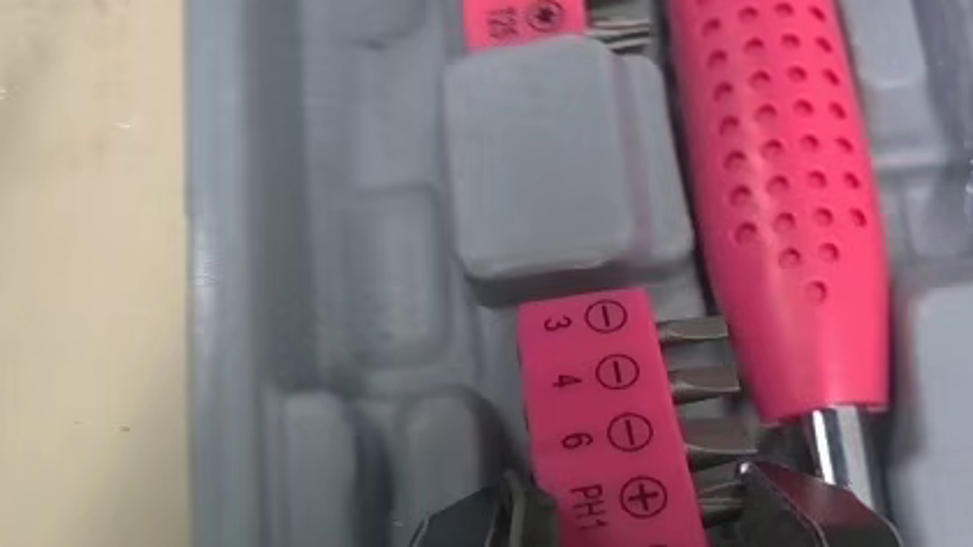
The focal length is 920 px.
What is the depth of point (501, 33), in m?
0.12
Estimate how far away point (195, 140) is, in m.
0.12
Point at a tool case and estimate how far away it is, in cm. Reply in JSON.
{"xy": [367, 265], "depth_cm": 12.8}
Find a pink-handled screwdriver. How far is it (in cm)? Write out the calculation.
Pixel: (772, 119)
Edge pixels: (694, 182), (871, 156)
Apparent span = √((871 − 694)² + (182 − 156)²) = 179 px
True span ≈ 2.2 cm
Distance = focal length × true span ÷ apparent span = 920 × 2.2 ÷ 179 = 11.3 cm
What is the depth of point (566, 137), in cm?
11.6
